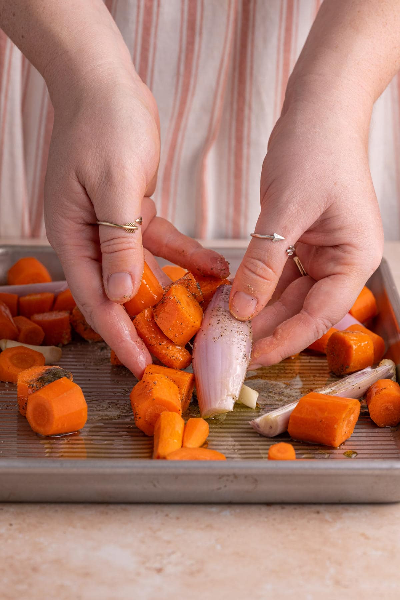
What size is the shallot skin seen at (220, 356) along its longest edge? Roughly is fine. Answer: 75 mm
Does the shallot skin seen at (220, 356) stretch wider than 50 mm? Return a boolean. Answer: false
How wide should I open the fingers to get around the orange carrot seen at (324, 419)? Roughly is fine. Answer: 27 mm
